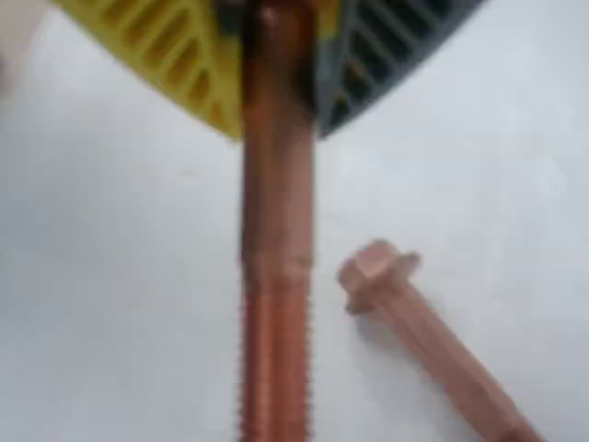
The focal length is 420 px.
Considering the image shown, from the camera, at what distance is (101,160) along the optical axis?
21.1 cm

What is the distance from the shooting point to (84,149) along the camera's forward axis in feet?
0.69

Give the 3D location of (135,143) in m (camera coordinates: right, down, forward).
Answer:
(-0.073, -0.036, 0.206)

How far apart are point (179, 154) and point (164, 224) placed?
40 millimetres

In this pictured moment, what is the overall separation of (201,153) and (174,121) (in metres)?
0.02

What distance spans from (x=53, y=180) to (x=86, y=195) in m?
0.02

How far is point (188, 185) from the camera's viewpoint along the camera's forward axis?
21.4 cm

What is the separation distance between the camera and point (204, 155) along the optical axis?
20.7 centimetres

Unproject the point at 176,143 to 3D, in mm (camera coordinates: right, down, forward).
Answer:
(-53, -35, 205)

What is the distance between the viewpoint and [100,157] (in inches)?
8.27

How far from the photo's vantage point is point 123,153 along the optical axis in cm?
20.8

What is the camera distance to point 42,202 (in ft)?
0.73

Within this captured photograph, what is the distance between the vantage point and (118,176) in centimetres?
21.3
